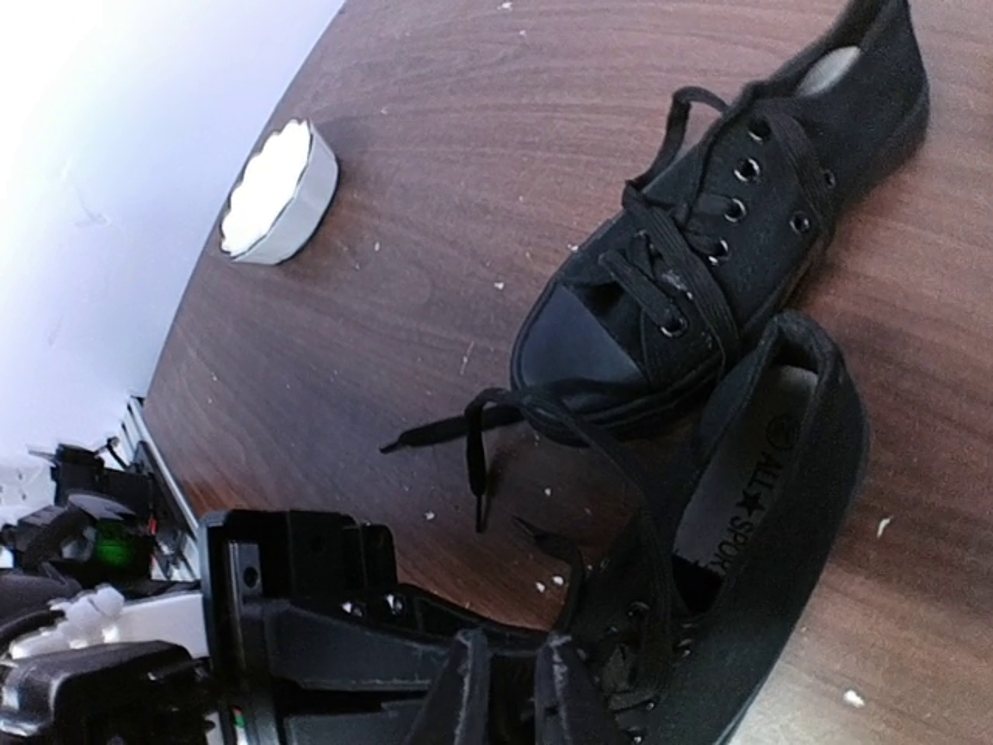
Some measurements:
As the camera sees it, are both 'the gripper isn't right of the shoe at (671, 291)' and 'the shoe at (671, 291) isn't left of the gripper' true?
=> Yes.
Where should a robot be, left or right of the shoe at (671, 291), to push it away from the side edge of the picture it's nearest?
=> Right.
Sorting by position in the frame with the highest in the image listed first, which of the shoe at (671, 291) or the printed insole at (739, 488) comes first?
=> The shoe.
